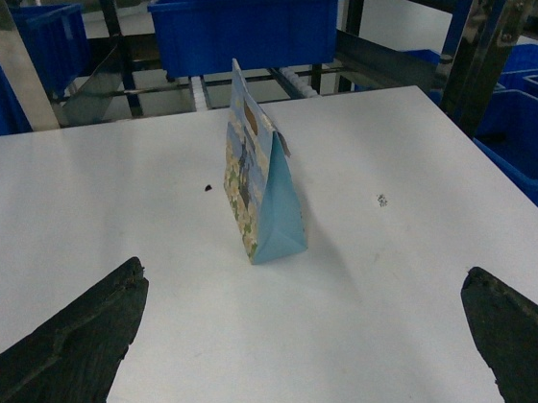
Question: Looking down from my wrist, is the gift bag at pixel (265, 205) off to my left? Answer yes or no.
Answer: Yes

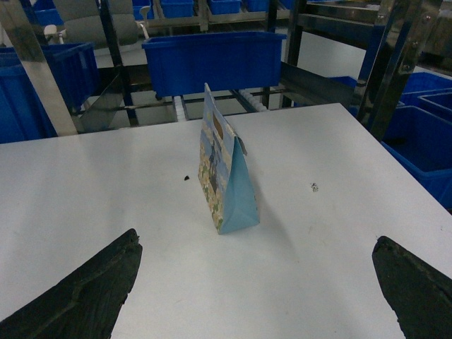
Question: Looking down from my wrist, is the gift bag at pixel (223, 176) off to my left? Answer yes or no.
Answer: Yes

